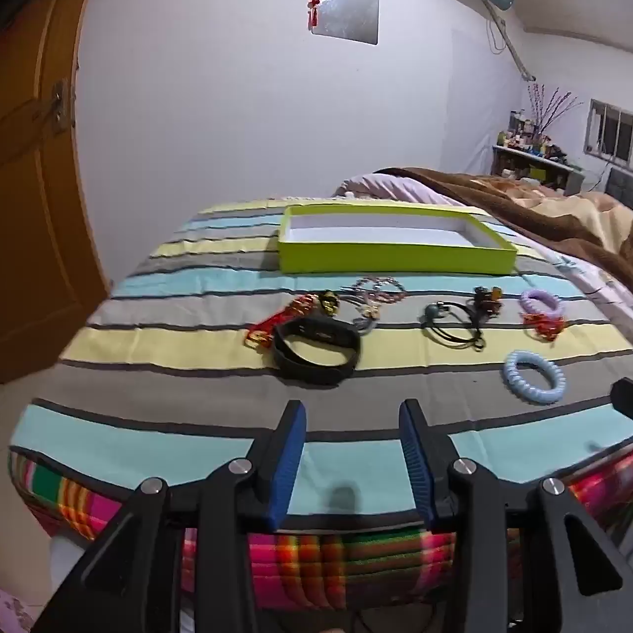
Q1. Would a 0.1 m gap between the fingers be too small for the black wristband @ (319, 329)?
[A] Yes [B] No
A1. [B]

Q2. How far should the black wristband @ (319, 329) move left/right, up/down and forward/back, in the camera's frame, to reach where the shallow lime-green box @ (376, 248) is?
[A] right by 0.05 m, down by 0.08 m and forward by 0.08 m [B] right by 0.05 m, up by 0.08 m and forward by 0.08 m [C] left by 0.05 m, up by 0.08 m and forward by 0.08 m [D] left by 0.05 m, down by 0.08 m and forward by 0.08 m
A2. [B]

